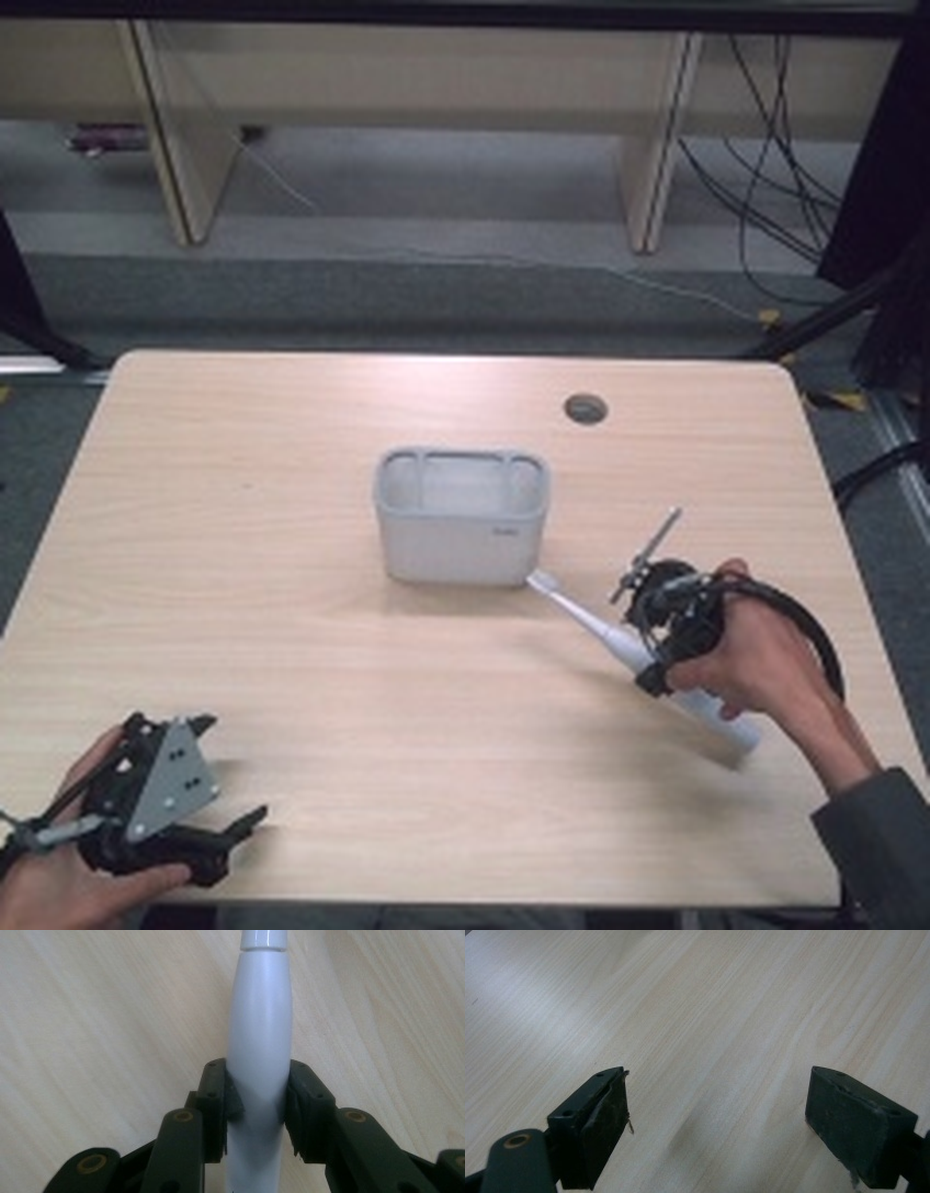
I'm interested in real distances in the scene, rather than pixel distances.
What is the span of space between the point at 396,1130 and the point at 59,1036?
216mm

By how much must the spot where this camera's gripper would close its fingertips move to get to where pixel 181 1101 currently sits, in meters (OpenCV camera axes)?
(-0.040, 0.018, 0.034)

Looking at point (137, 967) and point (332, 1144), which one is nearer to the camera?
point (332, 1144)

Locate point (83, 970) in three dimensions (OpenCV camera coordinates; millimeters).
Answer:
(-85, -52, 135)

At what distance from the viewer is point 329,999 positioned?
0.141 meters

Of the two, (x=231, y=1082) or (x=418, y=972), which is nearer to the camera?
(x=231, y=1082)

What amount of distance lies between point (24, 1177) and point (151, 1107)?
0.093 m

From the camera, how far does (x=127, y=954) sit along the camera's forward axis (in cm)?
13.4

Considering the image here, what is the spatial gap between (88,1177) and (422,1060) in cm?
18.0

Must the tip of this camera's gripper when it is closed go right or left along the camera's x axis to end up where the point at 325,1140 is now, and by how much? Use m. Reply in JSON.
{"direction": "right", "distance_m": 0.020}

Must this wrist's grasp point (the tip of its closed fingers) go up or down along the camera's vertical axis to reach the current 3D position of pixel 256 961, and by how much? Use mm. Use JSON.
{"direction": "up", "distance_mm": 39}

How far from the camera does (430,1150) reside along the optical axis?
0.155 meters

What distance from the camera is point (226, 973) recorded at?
0.137 meters

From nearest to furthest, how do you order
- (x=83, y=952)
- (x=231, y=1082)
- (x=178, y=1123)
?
(x=178, y=1123) → (x=231, y=1082) → (x=83, y=952)

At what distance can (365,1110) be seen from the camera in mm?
150

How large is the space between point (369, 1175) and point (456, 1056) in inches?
5.94

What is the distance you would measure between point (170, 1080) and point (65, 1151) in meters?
0.081

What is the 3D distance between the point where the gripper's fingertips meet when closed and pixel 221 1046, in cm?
3.7

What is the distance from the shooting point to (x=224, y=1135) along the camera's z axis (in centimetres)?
7.7

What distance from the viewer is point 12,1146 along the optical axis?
0.482 feet

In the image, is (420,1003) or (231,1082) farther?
(420,1003)

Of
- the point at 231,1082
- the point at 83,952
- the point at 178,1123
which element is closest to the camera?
the point at 178,1123

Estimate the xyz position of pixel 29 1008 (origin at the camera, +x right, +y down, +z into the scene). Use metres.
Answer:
(-0.117, -0.031, 0.137)

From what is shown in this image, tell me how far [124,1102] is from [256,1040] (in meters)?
0.103

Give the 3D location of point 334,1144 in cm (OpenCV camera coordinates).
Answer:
(3.0, 2.4, 6.8)

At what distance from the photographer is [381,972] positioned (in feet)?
0.457

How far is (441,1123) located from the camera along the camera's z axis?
0.501ft
